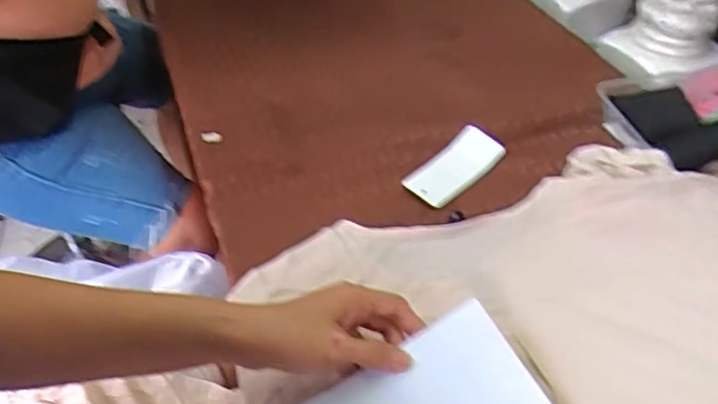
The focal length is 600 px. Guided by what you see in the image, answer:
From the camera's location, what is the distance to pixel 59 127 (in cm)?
83.0

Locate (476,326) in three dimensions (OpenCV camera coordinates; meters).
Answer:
(0.087, 0.092, 0.450)

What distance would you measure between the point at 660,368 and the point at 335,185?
0.335 m

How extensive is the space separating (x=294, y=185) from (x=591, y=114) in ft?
1.146

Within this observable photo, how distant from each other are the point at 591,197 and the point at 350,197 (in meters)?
0.236

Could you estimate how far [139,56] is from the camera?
109.9 cm

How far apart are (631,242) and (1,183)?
0.833 meters

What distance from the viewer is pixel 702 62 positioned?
2.626 ft

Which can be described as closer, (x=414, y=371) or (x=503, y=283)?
(x=414, y=371)

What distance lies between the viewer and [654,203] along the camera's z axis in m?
0.567

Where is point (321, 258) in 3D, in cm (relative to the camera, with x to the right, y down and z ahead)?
(-3.4, 5.3, 56.0)

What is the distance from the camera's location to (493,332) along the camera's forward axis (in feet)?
1.464

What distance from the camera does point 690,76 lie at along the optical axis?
0.767 meters

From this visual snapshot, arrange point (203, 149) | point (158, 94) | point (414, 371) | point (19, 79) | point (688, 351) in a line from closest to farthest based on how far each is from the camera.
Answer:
point (414, 371) → point (688, 351) → point (203, 149) → point (19, 79) → point (158, 94)

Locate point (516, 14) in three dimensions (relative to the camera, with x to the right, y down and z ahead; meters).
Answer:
(0.223, -0.265, 0.856)

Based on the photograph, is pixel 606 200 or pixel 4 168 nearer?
pixel 606 200

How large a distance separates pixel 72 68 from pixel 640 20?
0.825 m

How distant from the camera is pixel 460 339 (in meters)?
0.449

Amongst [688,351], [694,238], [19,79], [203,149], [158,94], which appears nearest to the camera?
[688,351]

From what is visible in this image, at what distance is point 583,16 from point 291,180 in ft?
1.941

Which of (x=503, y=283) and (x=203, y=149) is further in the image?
(x=203, y=149)

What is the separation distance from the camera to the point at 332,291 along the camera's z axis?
0.444 m

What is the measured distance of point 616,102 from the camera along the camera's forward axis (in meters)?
0.690
